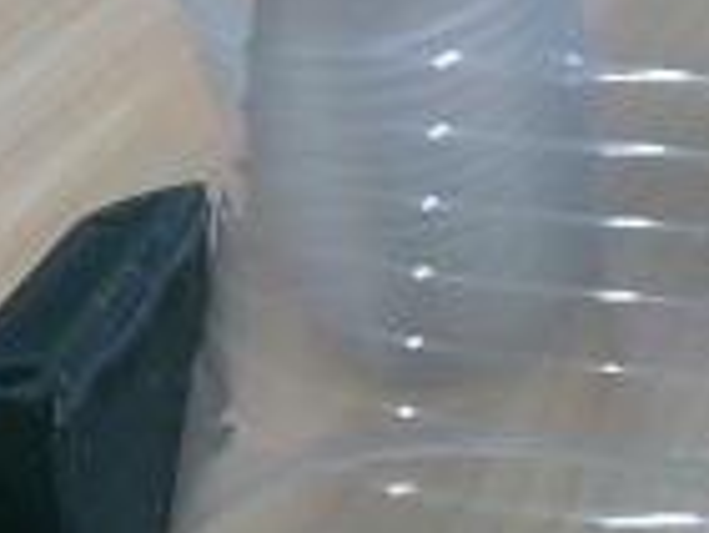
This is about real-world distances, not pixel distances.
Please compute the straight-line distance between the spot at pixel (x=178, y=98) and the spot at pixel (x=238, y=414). Somewhere around 0.248 m.
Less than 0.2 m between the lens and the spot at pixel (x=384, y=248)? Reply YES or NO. YES
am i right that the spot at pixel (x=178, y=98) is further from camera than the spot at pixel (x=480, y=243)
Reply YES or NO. YES
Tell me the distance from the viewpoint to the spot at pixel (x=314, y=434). Maybe 0.083 m.
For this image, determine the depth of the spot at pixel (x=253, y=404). I'd say 0.083 m.
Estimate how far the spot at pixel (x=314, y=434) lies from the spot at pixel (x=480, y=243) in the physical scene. They're about 0.019 m apart.
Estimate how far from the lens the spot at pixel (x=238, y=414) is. About 0.083 m.
